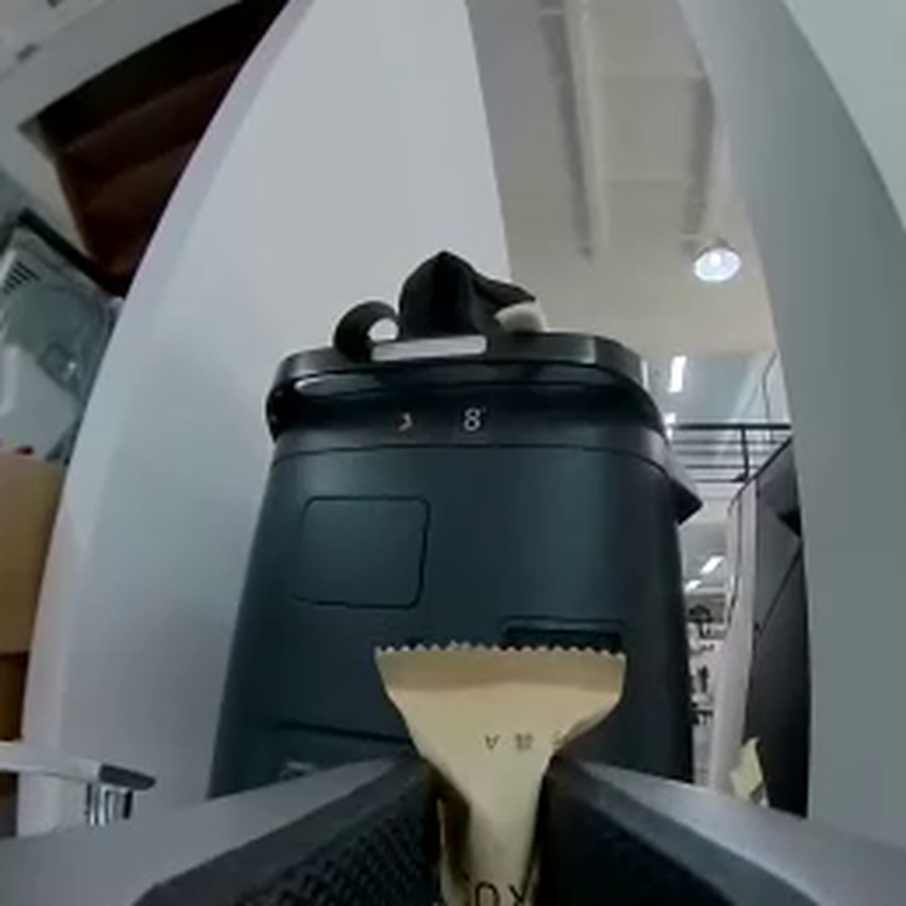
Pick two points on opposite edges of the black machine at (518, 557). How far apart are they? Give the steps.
Actual span ≈ 49.4 cm
Edges: (250, 566), (676, 553)
Span in the image = √((676 − 250)² + (566 − 553)²) = 426 px
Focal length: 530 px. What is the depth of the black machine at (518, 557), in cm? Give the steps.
Distance = focal length × actual span / span in the image = 530 × 49.4 / 426 = 61.5 cm
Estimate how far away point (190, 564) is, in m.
0.71
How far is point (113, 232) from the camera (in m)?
1.88
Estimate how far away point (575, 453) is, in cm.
56.4
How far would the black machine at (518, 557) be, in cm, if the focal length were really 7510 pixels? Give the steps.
Distance = focal length × actual span / span in the image = 7510 × 49.4 / 426 = 870.9 cm
